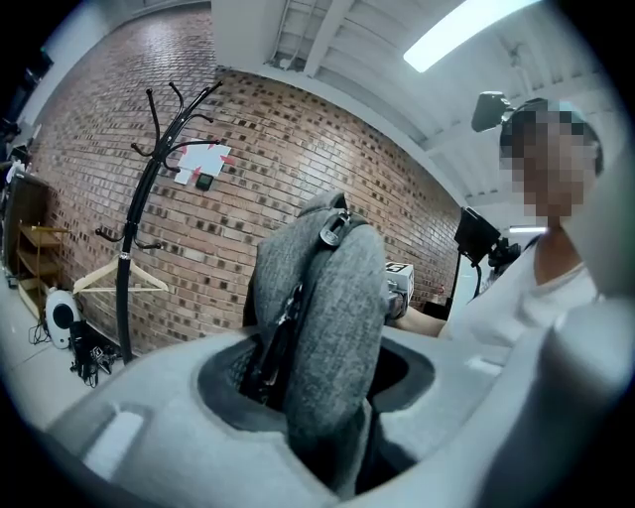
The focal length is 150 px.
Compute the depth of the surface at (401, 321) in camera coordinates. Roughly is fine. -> 28cm
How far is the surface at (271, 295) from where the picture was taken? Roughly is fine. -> 8cm
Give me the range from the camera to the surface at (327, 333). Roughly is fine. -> 7cm
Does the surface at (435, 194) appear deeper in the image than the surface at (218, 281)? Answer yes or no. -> Yes
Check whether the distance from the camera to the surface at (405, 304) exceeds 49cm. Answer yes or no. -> No
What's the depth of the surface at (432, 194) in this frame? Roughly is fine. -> 135cm
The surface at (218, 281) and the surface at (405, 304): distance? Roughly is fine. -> 88cm
